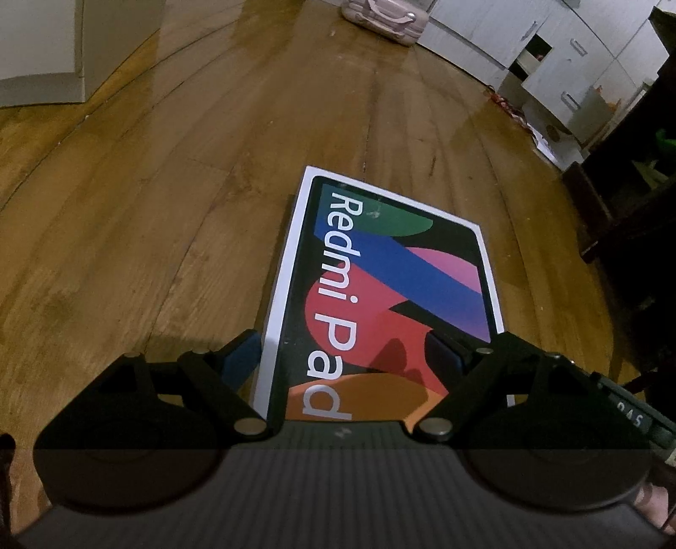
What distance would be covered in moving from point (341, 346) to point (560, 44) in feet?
4.486

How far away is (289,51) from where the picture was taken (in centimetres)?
46.9

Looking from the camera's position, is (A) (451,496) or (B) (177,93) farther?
(B) (177,93)

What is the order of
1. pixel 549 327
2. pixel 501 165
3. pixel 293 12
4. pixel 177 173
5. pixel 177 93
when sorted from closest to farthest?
pixel 177 173
pixel 177 93
pixel 549 327
pixel 501 165
pixel 293 12

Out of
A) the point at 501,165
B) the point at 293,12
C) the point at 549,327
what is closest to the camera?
the point at 549,327

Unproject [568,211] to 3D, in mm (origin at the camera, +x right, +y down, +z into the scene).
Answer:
(585, -141, 654)

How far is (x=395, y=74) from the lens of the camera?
0.605 metres

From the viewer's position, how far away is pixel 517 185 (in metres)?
0.552

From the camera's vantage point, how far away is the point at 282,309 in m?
0.156

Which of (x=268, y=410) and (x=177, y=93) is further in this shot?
(x=177, y=93)

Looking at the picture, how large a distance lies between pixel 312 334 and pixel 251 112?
28.9cm

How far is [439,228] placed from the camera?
0.747 feet

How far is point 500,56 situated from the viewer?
34.96 inches

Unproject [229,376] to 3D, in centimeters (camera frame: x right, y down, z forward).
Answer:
(-4.3, 4.2, 10.9)

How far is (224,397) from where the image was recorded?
7.3 centimetres

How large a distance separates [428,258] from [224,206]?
16.6cm

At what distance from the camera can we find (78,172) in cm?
19.9

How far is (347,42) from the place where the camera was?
62.5 cm

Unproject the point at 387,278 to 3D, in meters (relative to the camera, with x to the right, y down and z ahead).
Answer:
(0.027, 0.007, 0.188)

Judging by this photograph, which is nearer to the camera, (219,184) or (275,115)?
(219,184)

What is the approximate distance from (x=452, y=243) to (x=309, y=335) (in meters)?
0.131
